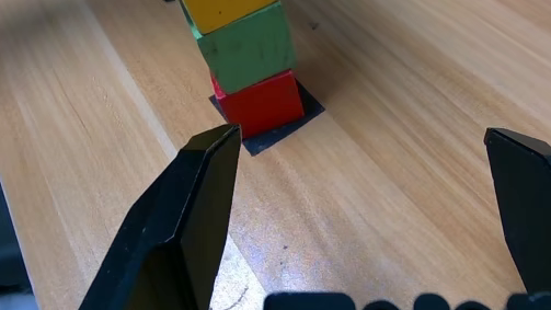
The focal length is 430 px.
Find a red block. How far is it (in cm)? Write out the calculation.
Location: (268, 104)
Edges: (222, 108), (297, 88)
Apparent span = sqrt((297 - 222)^2 + (108 - 88)^2) = 78 px
True span: about 4.0 cm
Depth = focal length * true span / apparent span = 430 * 4.0 / 78 = 22.1 cm
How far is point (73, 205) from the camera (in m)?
0.23
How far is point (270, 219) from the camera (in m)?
0.21
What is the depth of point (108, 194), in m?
0.23
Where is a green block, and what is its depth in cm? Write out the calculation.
Location: (251, 49)
Edges: (201, 48), (284, 14)
Apparent span = sqrt((284 - 201)^2 + (48 - 14)^2) = 90 px
True span: about 3.9 cm
Depth = focal length * true span / apparent span = 430 * 3.9 / 90 = 18.6 cm
